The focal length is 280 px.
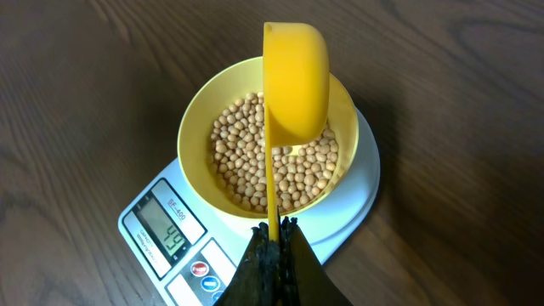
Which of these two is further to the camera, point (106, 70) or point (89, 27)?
point (89, 27)

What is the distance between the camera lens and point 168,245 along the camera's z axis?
0.744 ft

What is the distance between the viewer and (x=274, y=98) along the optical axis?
0.412ft

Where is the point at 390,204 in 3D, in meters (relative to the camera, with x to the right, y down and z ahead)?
(0.100, 0.044, 0.228)

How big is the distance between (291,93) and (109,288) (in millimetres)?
238

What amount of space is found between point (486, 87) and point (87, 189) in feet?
1.319

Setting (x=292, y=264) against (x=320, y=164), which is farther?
(x=320, y=164)

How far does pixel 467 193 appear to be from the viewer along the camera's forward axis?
0.222 metres

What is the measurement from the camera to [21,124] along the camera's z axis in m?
0.330

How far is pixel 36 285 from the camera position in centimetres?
25.1

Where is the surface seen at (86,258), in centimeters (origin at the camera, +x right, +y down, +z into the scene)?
(-16.9, 9.9, 25.3)

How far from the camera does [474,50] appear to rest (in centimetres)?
27.0

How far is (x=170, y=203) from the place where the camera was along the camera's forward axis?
0.779ft

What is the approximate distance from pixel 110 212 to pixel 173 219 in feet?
0.269

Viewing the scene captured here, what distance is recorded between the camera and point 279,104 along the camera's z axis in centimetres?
12.6

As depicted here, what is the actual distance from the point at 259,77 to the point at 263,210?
99 mm

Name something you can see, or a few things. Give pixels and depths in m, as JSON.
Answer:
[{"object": "bowl", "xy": [195, 127], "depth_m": 0.199}, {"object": "scoop", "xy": [296, 76], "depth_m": 0.125}]

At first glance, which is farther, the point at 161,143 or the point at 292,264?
the point at 161,143
